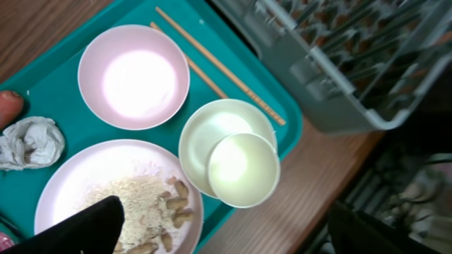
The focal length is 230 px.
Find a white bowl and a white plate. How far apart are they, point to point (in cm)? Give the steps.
White bowl: pixel (244, 161), depth ≈ 31.2 cm
White plate: pixel (118, 159), depth ≈ 28.4 cm
Offset in the image plane ≈ 15.8 cm
Depth offset = 31.2 - 28.4 = 2.8 cm
Straight-line distance = √(offset in the image plane² + depth offset²) = √(15.8² + 2.8²) = 16.0 cm
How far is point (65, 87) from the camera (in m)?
0.285
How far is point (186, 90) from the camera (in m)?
0.269
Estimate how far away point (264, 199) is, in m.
0.271
